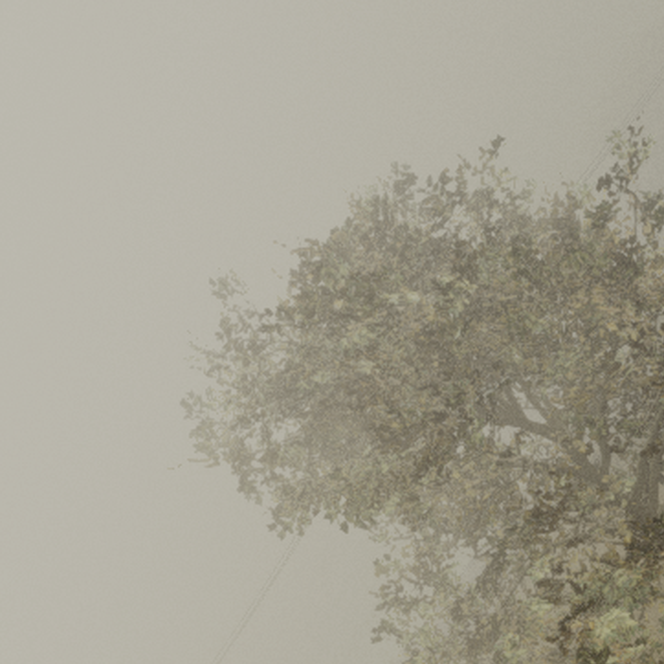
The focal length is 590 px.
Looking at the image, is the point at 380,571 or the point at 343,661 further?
the point at 343,661

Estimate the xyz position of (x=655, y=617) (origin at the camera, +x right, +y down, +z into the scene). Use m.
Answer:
(10.36, 9.18, 17.94)

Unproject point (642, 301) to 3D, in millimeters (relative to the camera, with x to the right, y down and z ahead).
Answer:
(5572, -440, 10991)

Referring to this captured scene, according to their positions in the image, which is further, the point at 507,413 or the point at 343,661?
the point at 343,661

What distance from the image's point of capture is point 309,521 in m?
10.2

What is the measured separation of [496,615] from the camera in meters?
12.7

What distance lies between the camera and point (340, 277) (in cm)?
922

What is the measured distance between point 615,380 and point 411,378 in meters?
3.97

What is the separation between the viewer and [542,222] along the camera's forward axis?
14.1 meters

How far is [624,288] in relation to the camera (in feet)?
36.4

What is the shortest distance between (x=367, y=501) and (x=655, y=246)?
679cm

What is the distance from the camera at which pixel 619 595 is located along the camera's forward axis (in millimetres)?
9830

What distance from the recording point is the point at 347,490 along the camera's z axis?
33.3ft

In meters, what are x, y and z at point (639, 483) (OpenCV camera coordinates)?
(6.35, 3.20, 12.03)

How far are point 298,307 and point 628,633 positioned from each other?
7789mm

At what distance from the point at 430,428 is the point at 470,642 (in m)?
7.24
